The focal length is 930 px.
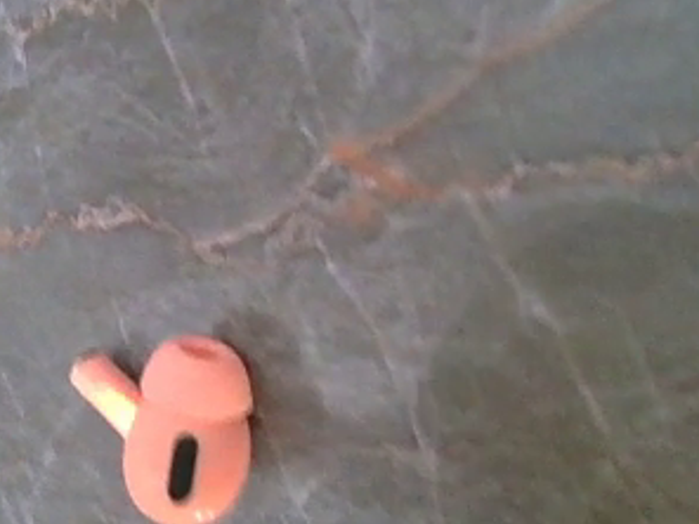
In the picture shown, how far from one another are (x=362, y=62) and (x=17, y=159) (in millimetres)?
61

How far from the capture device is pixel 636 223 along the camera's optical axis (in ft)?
0.265

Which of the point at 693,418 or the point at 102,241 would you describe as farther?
the point at 102,241

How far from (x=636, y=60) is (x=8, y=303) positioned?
101 millimetres

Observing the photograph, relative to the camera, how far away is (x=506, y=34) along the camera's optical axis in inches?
3.28

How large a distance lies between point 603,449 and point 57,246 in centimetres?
8.0

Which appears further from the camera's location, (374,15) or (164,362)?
(164,362)

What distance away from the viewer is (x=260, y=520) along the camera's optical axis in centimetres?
11.9

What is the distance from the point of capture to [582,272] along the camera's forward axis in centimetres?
8.5

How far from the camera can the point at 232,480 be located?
0.357 feet

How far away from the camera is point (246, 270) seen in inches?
4.28

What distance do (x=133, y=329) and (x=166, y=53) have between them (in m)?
0.038

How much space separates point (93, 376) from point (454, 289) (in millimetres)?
56

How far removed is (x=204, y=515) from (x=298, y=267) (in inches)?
1.25

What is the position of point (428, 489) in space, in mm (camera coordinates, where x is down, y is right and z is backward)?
(25, 9, -101)

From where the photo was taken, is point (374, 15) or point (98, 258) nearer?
point (374, 15)

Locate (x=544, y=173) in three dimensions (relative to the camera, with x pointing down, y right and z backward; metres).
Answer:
(-0.008, 0.017, -0.085)

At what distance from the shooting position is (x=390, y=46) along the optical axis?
0.090 metres

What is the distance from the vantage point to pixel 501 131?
0.086 meters

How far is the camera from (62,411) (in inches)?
5.50

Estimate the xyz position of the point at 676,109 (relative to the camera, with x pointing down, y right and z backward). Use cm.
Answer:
(-1.2, 2.6, -7.7)
